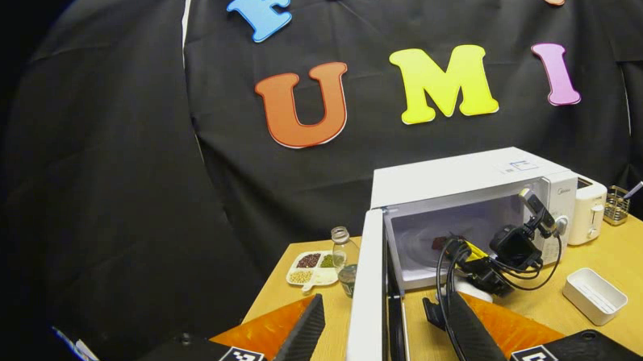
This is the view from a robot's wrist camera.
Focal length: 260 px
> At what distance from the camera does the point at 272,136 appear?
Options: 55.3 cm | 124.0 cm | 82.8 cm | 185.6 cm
82.8 cm
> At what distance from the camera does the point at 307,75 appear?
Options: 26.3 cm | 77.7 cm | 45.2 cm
77.7 cm
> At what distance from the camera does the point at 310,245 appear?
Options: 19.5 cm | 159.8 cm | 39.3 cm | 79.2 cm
79.2 cm
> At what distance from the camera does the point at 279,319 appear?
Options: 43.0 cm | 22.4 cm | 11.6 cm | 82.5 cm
11.6 cm
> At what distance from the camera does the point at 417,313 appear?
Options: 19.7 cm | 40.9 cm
40.9 cm
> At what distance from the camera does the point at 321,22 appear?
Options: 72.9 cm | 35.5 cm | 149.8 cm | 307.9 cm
72.9 cm
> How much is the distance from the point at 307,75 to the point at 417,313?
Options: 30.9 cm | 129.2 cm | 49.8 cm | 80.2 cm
80.2 cm
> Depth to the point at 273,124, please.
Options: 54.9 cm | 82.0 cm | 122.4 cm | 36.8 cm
82.0 cm
